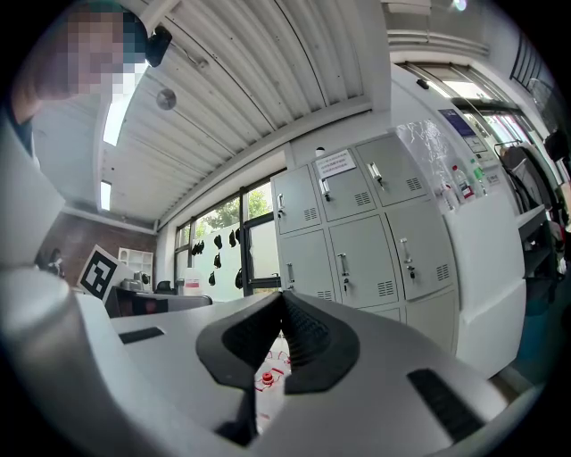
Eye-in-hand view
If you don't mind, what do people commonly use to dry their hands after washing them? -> A towel
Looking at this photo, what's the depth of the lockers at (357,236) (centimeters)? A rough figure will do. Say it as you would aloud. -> Sixty-one centimetres
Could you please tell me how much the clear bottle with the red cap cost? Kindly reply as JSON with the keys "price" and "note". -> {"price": null, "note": "The price can't be told from the photo."}
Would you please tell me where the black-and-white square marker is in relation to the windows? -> The marker is to the left of the windows.
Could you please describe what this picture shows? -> A fisheye view past a gripper's dark jaws shows a bright room with a bank of grey metal lockers, large windows, a ribbed white ceiling and a person with a blurred face at the upper left.
